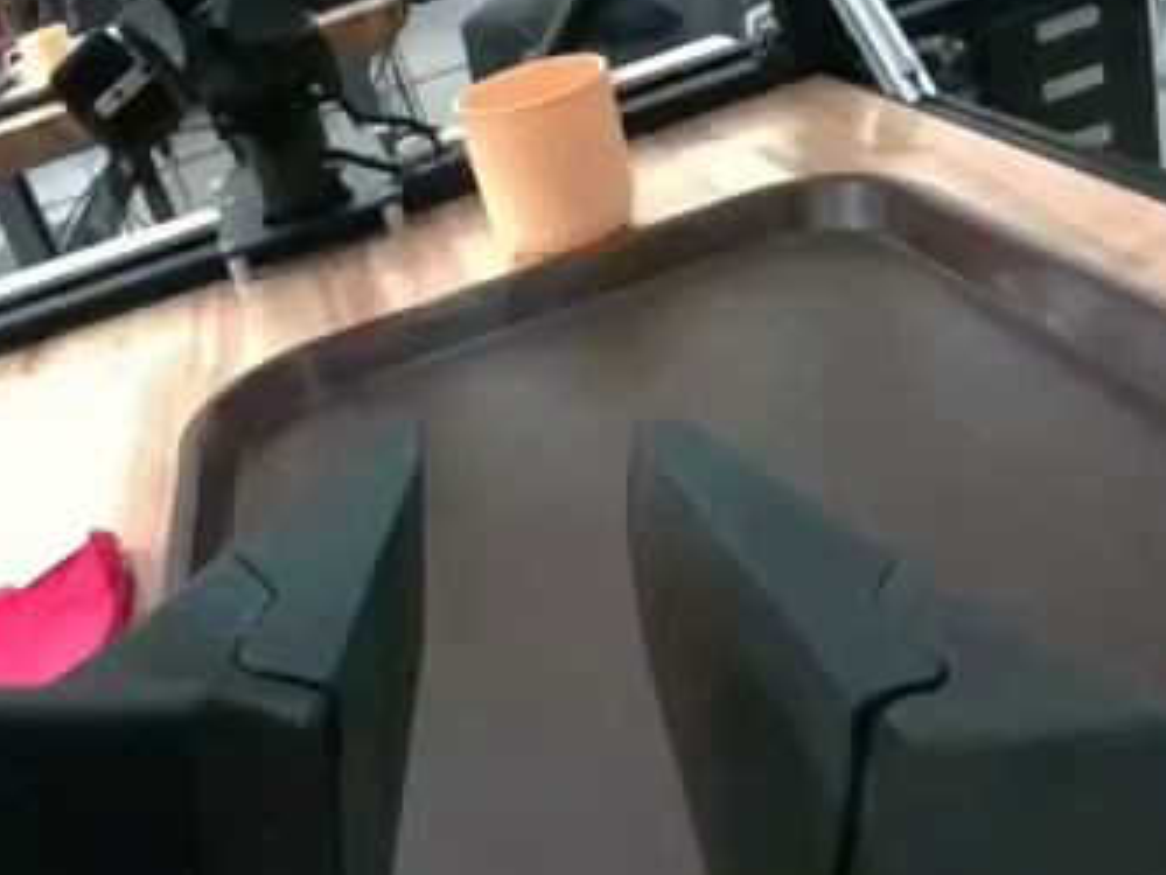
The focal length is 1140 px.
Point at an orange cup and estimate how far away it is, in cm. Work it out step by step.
Pixel: (544, 138)
Edges: (479, 172), (622, 138)
Size in pixels = √((622 − 479)² + (172 − 138)²) = 147 px
True size ≈ 7.9 cm
Distance from the camera = focal length × true size ÷ size in pixels = 1140 × 7.9 ÷ 147 = 61.3 cm
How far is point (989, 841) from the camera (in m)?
0.050
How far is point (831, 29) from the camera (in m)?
0.750
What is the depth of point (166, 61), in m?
0.549
